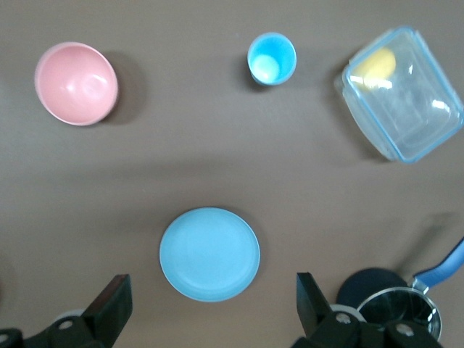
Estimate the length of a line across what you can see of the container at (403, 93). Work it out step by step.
Real size ≈ 21.7 cm
Edge pixels: (367, 45), (432, 149)
Size in pixels = √((432 - 367)² + (149 - 45)²) = 123 px
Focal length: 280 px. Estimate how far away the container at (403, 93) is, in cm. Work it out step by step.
Depth = focal length · real size / size in pixels = 280 · 21.7 / 123 = 49.4 cm
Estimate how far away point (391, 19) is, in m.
0.515
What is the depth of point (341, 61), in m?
0.526
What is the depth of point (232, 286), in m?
0.589
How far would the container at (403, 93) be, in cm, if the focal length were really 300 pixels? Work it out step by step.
Depth = focal length · real size / size in pixels = 300 · 21.7 / 123 = 52.9 cm
